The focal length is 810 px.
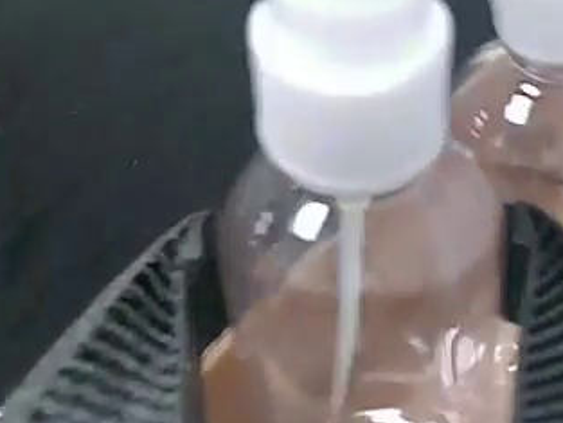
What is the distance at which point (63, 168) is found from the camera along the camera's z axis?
10.82 inches

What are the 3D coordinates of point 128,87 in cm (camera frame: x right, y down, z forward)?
(-5.4, -4.4, 29.7)

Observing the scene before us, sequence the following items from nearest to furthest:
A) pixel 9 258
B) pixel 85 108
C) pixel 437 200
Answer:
pixel 437 200 < pixel 9 258 < pixel 85 108

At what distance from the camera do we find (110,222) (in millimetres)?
256

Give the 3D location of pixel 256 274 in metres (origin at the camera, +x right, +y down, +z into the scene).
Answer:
(-0.003, 0.008, 0.113)

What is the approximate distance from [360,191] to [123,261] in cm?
15.6

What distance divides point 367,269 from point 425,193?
12 millimetres

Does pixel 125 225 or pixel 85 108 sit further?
pixel 85 108

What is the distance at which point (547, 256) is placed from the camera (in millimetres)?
111

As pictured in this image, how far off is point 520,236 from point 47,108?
0.22 metres

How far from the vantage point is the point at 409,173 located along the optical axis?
0.327 feet

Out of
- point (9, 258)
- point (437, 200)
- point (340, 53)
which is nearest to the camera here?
point (340, 53)

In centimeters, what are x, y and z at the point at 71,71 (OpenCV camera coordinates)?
(-7.6, -5.2, 30.7)

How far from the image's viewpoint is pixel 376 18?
0.08m

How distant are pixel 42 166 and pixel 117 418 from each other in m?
0.20

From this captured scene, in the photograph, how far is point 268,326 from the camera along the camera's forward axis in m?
0.12

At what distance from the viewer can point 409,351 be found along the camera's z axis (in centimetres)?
11.7

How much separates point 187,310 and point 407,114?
37 mm

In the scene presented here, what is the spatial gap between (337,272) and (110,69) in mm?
217

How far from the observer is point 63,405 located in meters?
0.09

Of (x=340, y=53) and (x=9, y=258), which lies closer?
(x=340, y=53)

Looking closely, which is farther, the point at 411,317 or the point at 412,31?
the point at 411,317

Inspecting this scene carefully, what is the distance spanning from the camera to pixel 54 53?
31.6 centimetres
